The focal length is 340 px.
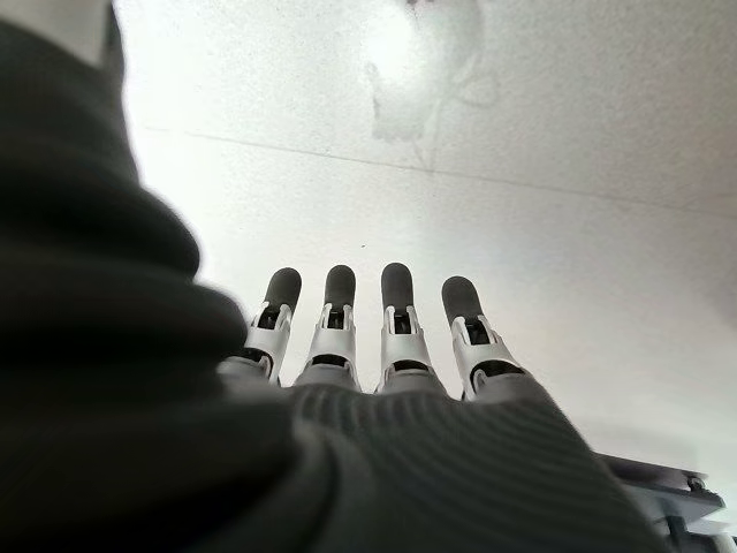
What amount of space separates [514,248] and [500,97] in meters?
0.282

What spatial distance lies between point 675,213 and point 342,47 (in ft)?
2.050

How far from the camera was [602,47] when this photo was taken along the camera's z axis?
18.25 inches

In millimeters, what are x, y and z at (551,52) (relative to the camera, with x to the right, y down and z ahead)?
(300, -322, 479)

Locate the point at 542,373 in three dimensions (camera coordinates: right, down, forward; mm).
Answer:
(530, 243, 887)

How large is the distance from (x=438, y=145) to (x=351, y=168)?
0.155 meters

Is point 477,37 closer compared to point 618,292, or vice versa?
point 477,37

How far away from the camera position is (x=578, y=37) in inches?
18.22

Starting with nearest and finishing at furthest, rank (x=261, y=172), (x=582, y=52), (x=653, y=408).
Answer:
(x=582, y=52), (x=261, y=172), (x=653, y=408)

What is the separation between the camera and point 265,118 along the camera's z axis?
597 millimetres

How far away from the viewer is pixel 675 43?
44.1 centimetres

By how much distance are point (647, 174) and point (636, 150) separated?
2.02 inches

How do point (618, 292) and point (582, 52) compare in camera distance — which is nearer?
point (582, 52)

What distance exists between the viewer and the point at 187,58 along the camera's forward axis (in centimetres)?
55.3

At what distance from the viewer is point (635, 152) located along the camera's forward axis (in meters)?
0.533

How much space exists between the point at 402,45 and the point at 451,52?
7.4cm

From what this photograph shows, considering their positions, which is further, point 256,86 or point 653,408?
point 653,408

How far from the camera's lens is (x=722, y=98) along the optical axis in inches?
18.28

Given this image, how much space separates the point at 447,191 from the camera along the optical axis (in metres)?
0.630

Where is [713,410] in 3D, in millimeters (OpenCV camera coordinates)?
(990, 345, 872)

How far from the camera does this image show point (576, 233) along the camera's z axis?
0.632 meters

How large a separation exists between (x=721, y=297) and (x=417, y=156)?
0.683 metres

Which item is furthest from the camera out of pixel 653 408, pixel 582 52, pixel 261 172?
pixel 653 408
